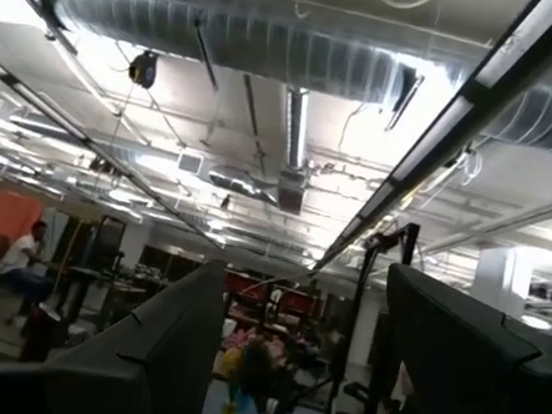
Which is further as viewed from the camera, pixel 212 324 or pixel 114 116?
pixel 114 116

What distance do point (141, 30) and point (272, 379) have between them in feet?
6.825

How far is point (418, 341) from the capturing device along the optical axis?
0.088 metres

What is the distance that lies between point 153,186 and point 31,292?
2077 millimetres

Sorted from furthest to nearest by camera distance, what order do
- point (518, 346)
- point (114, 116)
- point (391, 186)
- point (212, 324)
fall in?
point (114, 116), point (391, 186), point (212, 324), point (518, 346)

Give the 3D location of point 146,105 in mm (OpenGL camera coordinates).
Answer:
(-1381, 1080, -4294)

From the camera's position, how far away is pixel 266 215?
588.3 cm

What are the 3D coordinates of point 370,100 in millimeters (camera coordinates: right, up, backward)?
(545, 613, -2336)

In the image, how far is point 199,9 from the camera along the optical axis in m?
2.206

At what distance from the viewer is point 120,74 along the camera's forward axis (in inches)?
145.98

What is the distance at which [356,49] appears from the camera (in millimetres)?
2063

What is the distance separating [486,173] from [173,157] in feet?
11.917

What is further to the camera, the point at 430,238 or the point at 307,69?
the point at 430,238

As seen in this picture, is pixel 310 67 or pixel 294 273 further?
pixel 294 273

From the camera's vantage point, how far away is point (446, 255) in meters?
5.392

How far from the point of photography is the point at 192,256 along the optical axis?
18.748 feet

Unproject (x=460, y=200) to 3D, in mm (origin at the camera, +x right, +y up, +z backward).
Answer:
(1944, 71, -4256)

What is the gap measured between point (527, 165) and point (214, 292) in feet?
12.676

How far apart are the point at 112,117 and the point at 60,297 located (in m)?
2.422

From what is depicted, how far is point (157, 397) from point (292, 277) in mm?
5724

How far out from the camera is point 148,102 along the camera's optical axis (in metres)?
4.226

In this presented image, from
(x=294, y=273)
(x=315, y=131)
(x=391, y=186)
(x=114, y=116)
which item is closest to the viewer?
(x=391, y=186)

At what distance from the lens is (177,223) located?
585.3 cm
